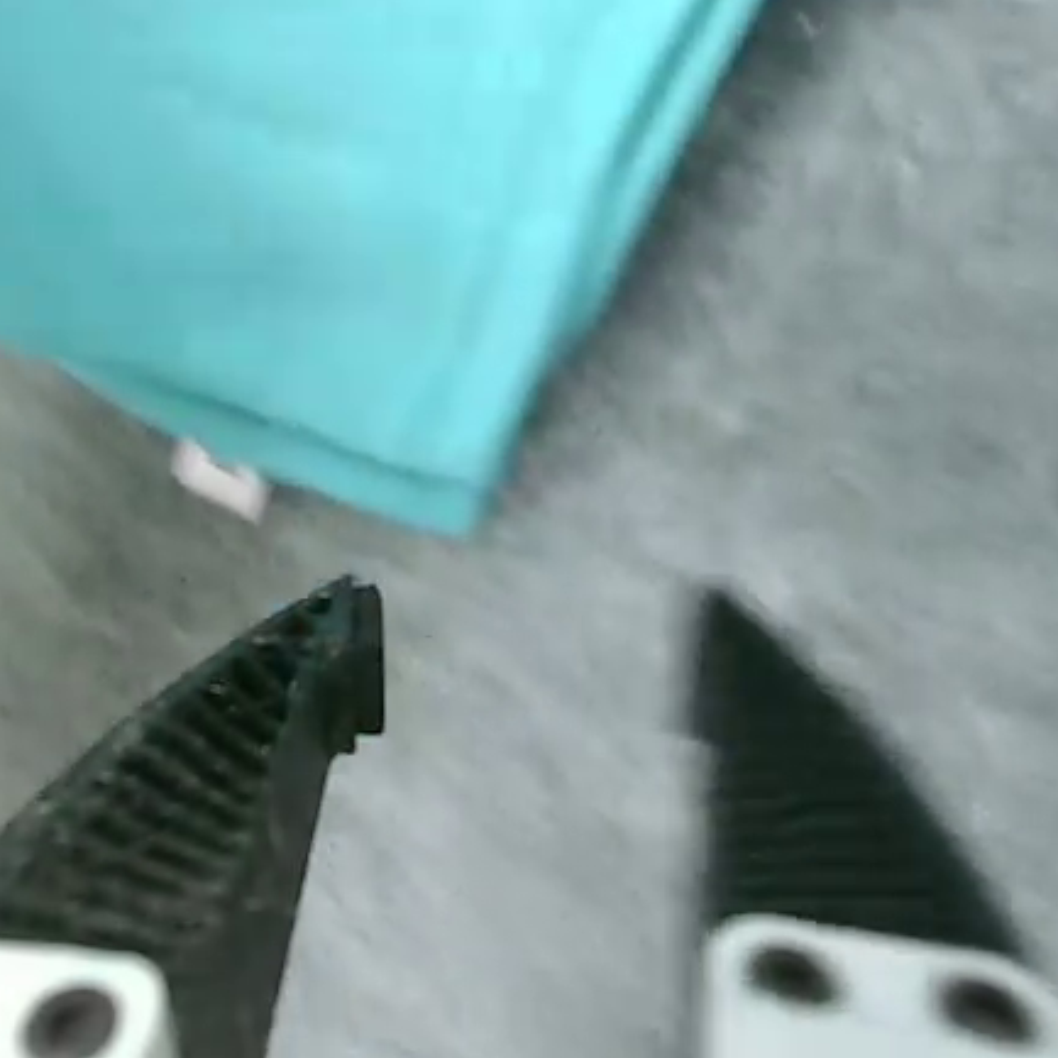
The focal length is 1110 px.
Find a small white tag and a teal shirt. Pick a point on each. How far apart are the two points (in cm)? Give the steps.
Small white tag: pixel (216, 480), depth: about 19.3 cm
Teal shirt: pixel (174, 116), depth: about 17.8 cm
Difference across the image: about 5.8 cm
Depth difference = 19.3 - 17.8 = 1.5 cm
Distance = sqrt(difference across the image^2 + depth difference^2) = sqrt(5.8^2 + 1.5^2) = 6.0 cm
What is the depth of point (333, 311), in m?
0.18
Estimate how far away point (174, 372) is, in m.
0.19
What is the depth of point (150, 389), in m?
0.19
